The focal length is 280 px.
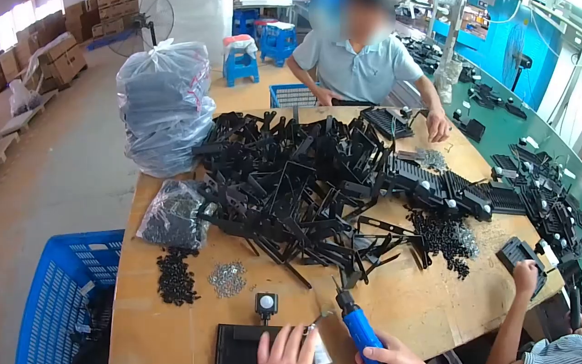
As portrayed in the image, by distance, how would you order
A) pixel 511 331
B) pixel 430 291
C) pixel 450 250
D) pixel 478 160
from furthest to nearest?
pixel 478 160
pixel 450 250
pixel 430 291
pixel 511 331

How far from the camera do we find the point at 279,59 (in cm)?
346.8

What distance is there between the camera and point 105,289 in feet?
2.809

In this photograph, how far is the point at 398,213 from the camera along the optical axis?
2.347 feet

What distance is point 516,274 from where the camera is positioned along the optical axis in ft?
1.634

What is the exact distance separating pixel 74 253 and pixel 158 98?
619mm

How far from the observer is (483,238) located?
66.2 centimetres

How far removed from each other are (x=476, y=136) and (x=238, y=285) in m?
1.179

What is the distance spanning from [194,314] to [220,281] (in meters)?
0.091

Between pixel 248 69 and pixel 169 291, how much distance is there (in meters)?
2.934

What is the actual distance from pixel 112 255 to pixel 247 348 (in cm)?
64.9

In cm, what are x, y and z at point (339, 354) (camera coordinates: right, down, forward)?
(9.4, 32.1, 45.5)

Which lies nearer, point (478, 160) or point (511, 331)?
point (511, 331)

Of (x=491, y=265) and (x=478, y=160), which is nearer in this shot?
(x=491, y=265)

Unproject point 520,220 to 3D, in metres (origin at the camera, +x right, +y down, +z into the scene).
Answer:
(0.783, 0.101, 0.726)

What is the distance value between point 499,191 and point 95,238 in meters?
1.334

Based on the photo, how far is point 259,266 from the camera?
587mm

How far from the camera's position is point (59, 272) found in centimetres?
69.4

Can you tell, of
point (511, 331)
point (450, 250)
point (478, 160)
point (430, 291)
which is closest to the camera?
point (511, 331)

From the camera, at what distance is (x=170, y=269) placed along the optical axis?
0.559 metres

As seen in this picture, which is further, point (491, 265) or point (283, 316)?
point (491, 265)

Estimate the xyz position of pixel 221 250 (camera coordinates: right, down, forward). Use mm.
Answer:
(-156, 152, 609)

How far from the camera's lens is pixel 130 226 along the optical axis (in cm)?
63.1
